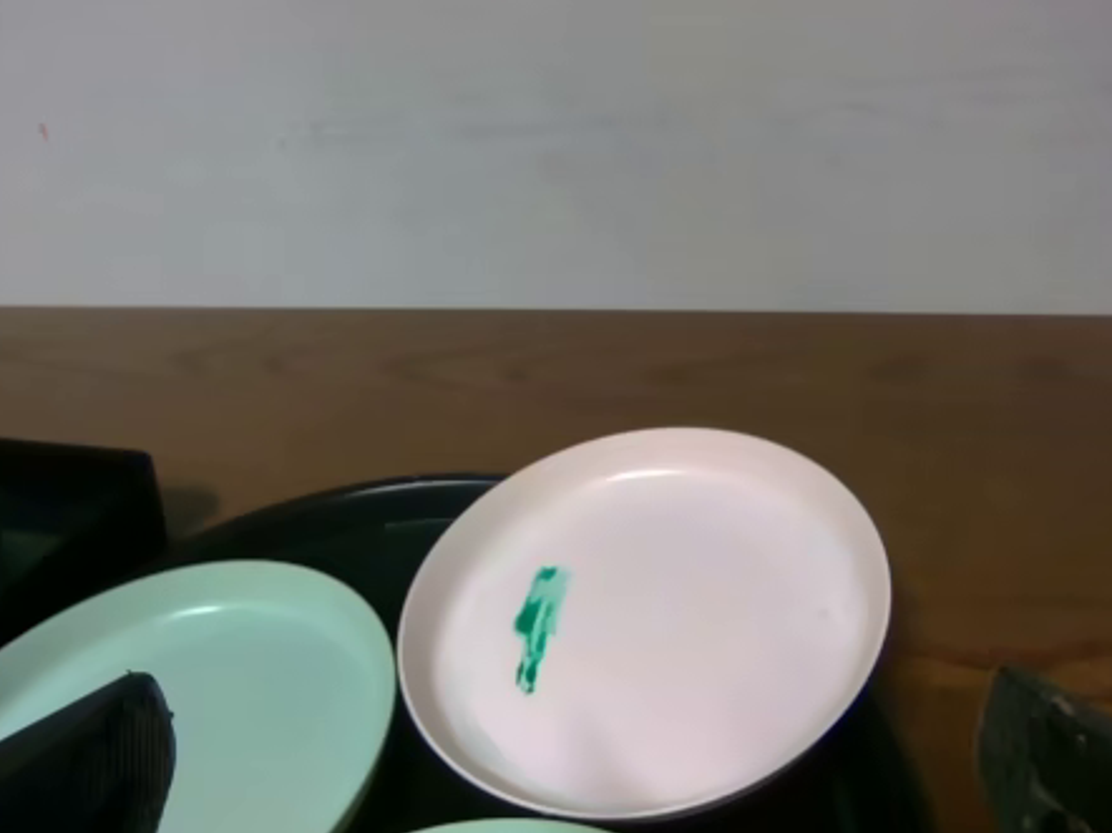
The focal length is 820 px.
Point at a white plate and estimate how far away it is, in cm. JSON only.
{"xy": [708, 537], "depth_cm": 33.7}
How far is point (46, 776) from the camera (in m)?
0.078
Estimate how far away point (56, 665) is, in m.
0.335
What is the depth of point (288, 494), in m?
0.452
